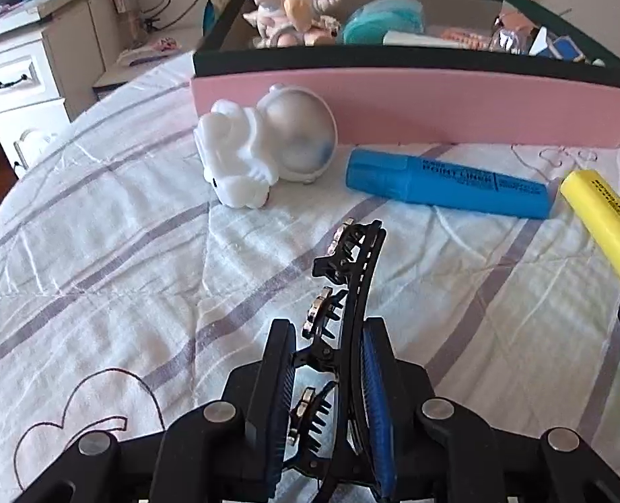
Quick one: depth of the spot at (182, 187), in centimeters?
The camera is 20.3 cm from the spot at (182, 187).
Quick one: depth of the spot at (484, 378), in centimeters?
Maybe 12.8 cm.
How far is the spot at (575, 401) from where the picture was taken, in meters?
The camera is 0.117 m from the spot at (575, 401).
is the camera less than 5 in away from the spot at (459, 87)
no
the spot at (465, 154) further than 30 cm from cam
no
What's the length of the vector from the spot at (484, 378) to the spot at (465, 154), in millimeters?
Straight line: 137 mm.
